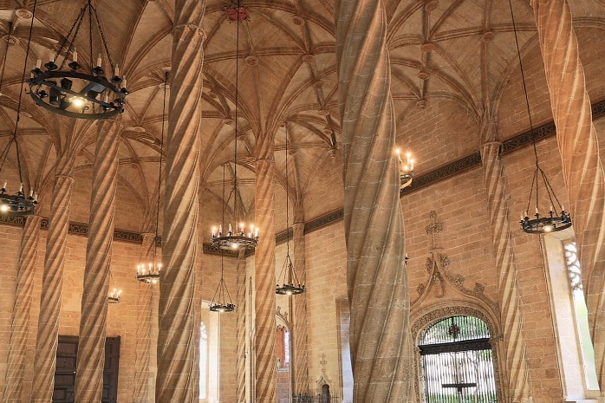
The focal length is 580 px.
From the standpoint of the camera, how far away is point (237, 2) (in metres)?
15.4

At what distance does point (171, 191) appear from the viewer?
10121mm

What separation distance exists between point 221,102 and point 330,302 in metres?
8.59

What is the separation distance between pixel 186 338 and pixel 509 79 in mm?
12799

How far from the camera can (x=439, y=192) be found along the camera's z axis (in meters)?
19.1

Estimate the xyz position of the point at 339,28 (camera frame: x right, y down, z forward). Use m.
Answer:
(0.42, -1.95, 6.44)

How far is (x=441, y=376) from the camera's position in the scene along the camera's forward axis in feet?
61.6

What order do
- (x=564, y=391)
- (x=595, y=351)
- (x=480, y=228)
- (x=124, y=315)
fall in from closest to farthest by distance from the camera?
(x=595, y=351) < (x=564, y=391) < (x=480, y=228) < (x=124, y=315)

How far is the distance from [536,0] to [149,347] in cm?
1975

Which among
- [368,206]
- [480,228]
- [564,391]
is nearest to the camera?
[368,206]

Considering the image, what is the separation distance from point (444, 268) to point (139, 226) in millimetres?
13934

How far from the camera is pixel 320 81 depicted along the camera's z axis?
18.5 m

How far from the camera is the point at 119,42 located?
1538 cm

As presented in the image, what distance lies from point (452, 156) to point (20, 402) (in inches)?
667

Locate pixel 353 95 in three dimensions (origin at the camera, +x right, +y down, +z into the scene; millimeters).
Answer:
(544, -1126, 6100)

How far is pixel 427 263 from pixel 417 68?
633 cm

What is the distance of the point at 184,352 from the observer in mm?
9532

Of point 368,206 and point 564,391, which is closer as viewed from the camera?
point 368,206

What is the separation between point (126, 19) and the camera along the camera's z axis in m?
14.8

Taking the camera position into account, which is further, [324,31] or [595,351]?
[324,31]

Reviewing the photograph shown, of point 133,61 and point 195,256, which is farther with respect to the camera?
point 133,61

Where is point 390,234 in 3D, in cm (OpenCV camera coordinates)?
(87, 32, 569)

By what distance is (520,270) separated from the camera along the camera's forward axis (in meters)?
16.2
